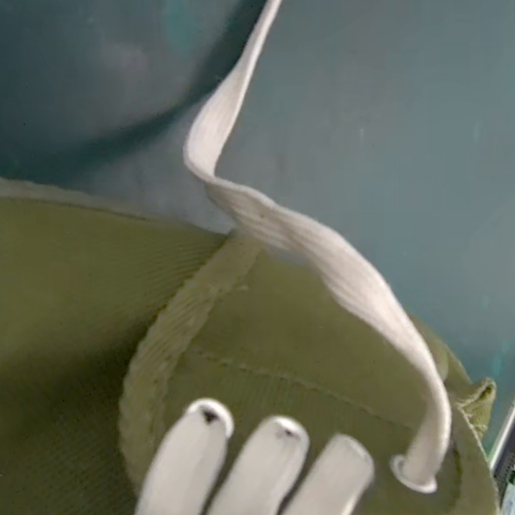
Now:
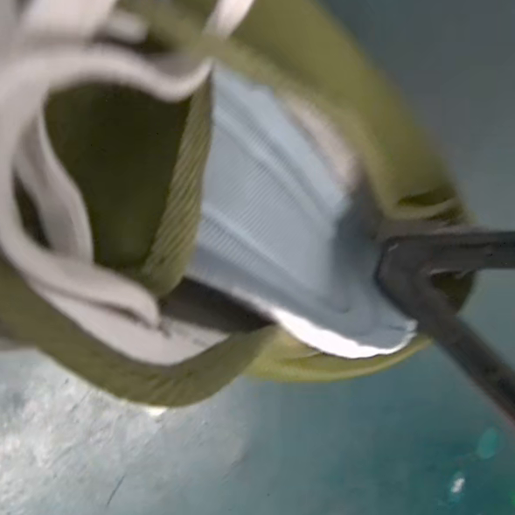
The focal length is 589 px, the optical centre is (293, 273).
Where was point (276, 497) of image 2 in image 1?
out of view
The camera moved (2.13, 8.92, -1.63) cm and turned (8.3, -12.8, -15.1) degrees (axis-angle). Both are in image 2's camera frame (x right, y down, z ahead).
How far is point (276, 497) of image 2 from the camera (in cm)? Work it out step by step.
Same point in image 1: out of view, so can't triangulate
Depth: about 23.2 cm
